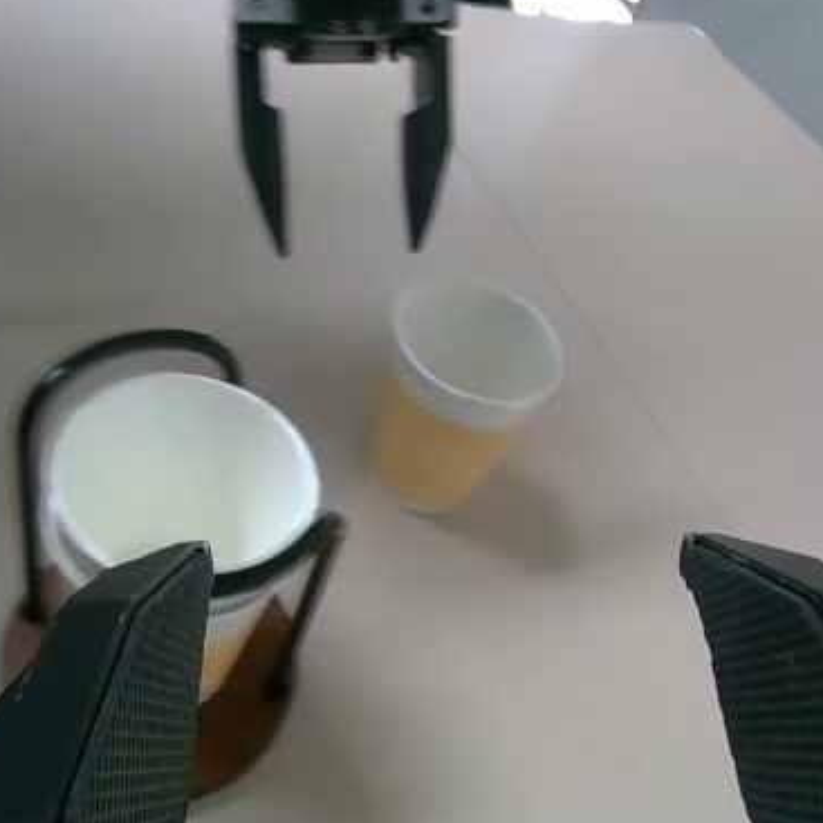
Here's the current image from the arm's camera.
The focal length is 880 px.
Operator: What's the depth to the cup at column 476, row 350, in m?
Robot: around 0.383 m
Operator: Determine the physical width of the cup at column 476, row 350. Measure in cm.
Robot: around 6.0 cm
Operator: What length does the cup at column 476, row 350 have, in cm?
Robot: around 9.8 cm
